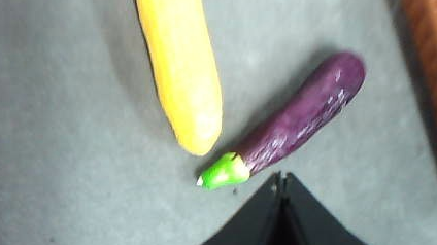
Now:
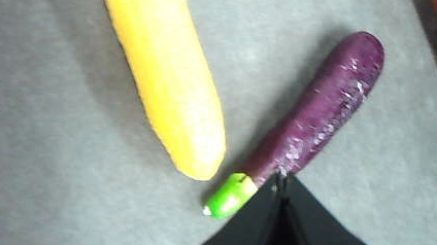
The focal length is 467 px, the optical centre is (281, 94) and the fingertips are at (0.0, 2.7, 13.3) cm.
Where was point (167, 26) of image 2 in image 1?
[186, 23]
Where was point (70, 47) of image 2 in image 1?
[102, 32]
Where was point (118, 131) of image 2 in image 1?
[132, 104]
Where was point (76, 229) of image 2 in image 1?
[89, 180]
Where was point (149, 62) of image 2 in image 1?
[167, 52]
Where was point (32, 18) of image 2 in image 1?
[74, 4]
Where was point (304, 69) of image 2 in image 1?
[295, 76]
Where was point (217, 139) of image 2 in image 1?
[215, 121]
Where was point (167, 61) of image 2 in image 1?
[182, 50]
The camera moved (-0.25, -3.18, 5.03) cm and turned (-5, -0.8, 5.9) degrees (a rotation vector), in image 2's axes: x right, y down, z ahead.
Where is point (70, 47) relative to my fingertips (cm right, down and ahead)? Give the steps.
Match in image 1: (102, 32)
Lens distortion: small
With the camera's turn undone = (102, 32) rotated by (5, 0.8, -5.9) degrees = (99, 9)
Shift in y = 9 - 47 = -38 px
Pixels from centre = 9 - 94 = -85 px
Depth = (focal length * move down - pixels from centre * move ahead) / shift = (467 * (-3.18) - (-85) * 5.03) / (-38) = (-1485.06 - (-427.55)) / (-38) = -1057.51 / (-38) = 27.8 cm
Right of the camera = (x - centre x) * depth / focal length = (70 - 281) * 27.8 / 467 = -12.6 cm
Down from the camera = (y - centre y) * depth / focal length = (47 - 94) * 27.8 / 467 = -2.8 cm
Offset = (right, down, depth) - fingertips = (-12.6, -2.8, 27.8) - (0.0, 2.7, 13.3) = (-12.6, -5.5, 14.5) cm
Between the fingers? no
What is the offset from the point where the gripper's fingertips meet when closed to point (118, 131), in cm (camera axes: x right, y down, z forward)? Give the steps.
Match in image 1: (132, 104)
Lens distortion: small
With the camera's turn undone = (132, 104) rotated by (5, 0.8, -5.9) degrees = (139, 78)
Shift in y = 78 - 131 = -53 px
Pixels from centre = 78 - 94 = -16 px
Depth = (focal length * move down - pixels from centre * move ahead) / shift = (467 * (-3.18) - (-16) * 5.03) / (-53) = (-1485.06 - (-80.48)) / (-53) = -1404.58 / (-53) = 26.5 cm
Right of the camera = (x - centre x) * depth / focal length = (118 - 281) * 26.5 / 467 = -9.2 cm
Down from the camera = (y - centre y) * depth / focal length = (131 - 94) * 26.5 / 467 = 2.1 cm
Offset = (right, down, depth) - fingertips = (-9.2, 2.1, 26.5) - (0.0, 2.7, 13.3) = (-9.2, -0.6, 13.2) cm
Between the fingers? no
